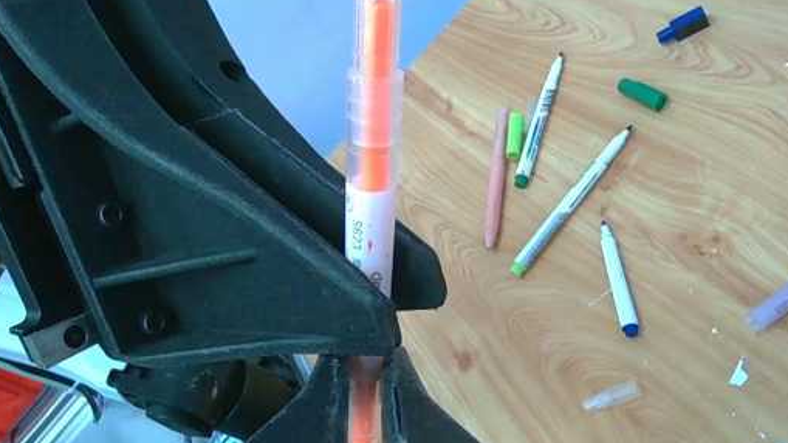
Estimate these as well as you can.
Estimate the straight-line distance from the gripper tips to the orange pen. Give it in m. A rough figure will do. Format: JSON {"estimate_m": 0.07}
